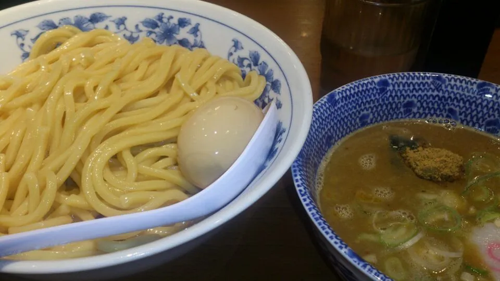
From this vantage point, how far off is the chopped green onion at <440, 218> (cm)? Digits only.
25
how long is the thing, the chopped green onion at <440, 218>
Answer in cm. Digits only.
2
